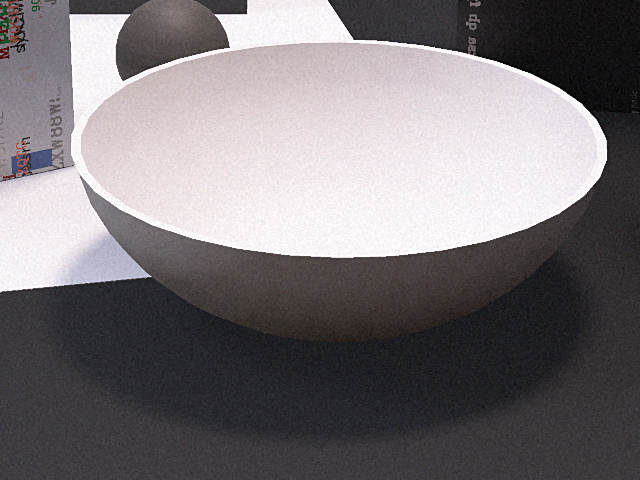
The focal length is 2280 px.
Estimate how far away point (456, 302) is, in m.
0.66
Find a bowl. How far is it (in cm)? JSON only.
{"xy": [338, 182], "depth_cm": 77.3}
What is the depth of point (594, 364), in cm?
68.7
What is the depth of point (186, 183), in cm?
75.4
